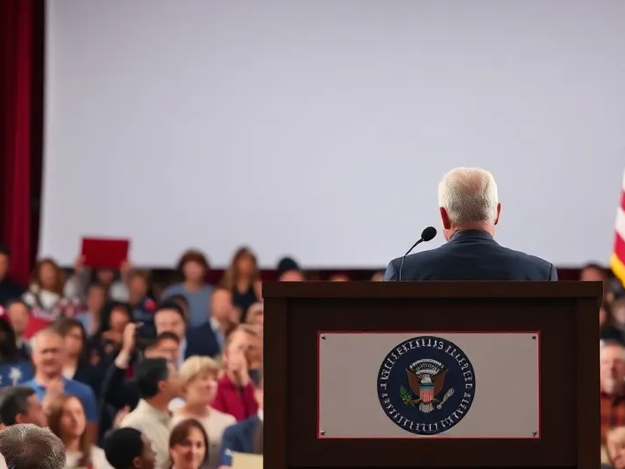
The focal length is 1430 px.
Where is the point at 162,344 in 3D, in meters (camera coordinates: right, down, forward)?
(-0.78, 0.57, 7.52)

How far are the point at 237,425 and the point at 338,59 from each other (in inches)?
251

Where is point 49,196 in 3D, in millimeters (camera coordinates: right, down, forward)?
(-2257, -328, 12425)

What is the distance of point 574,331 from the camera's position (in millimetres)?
2406

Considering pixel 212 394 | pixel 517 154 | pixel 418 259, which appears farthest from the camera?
pixel 517 154

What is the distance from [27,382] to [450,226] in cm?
408

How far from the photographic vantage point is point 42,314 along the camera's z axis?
34.1 ft

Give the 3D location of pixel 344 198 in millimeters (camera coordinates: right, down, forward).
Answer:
(270, -308, 12104)

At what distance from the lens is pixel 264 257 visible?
12.1 meters

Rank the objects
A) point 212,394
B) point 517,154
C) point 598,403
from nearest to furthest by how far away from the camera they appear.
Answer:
point 598,403
point 212,394
point 517,154

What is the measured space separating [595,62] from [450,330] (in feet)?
32.4

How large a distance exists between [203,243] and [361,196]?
1404 millimetres

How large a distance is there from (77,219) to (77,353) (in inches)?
176

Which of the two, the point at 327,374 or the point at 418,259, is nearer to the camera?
the point at 327,374

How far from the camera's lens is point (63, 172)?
1242cm

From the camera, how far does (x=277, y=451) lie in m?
2.41

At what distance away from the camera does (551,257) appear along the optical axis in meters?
11.9

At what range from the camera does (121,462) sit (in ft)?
16.4

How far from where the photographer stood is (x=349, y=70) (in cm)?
1216

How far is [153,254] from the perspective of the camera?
40.1ft

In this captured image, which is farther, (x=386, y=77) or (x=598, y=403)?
(x=386, y=77)

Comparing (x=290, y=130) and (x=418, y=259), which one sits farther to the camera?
(x=290, y=130)

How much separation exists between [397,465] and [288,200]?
386 inches
